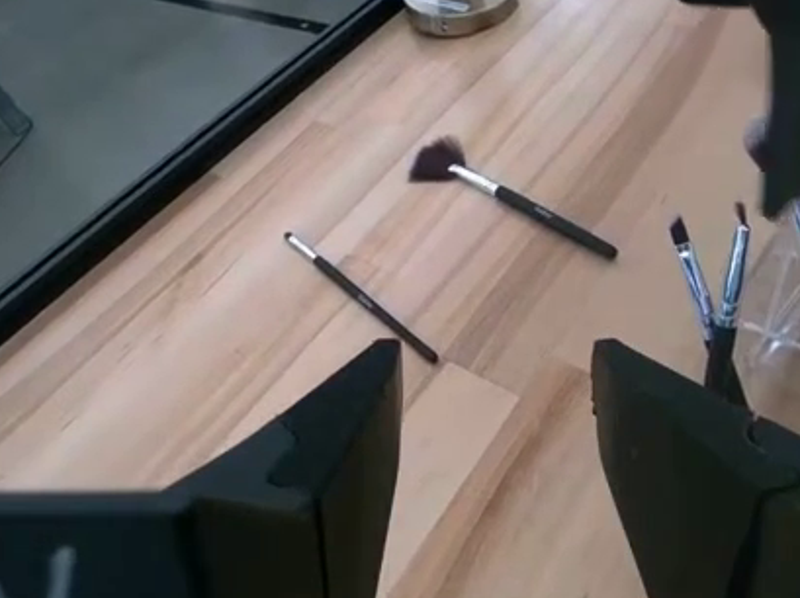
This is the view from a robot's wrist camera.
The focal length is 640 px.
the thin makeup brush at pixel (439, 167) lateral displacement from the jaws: 1.3 cm left
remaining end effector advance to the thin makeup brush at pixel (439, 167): 30.7 cm
